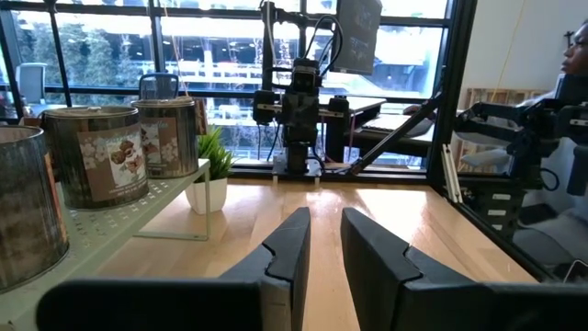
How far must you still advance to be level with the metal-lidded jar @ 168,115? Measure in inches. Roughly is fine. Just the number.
10
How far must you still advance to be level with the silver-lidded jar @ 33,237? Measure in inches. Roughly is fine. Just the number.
2
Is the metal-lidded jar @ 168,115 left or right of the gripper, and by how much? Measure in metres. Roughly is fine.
left: 0.16
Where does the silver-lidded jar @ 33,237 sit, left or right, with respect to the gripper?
left
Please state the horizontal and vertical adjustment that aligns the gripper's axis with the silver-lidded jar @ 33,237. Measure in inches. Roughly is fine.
left: 7; down: 2
